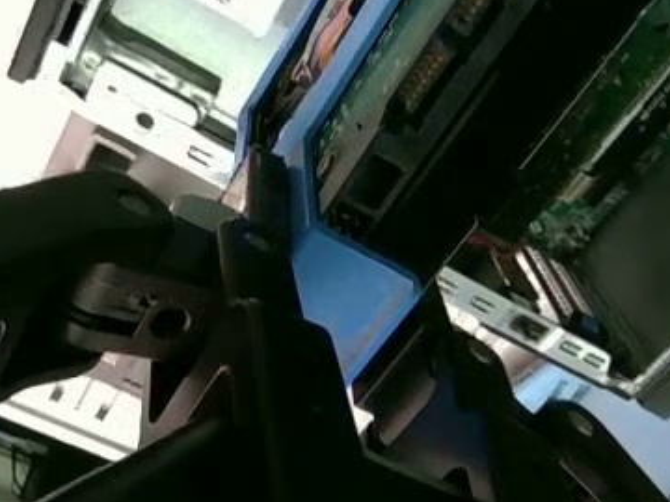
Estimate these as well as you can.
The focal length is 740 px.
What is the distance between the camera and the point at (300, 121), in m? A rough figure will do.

about 0.17m

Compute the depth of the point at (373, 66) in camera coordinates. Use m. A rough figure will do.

about 0.15m

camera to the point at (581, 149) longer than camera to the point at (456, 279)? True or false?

true

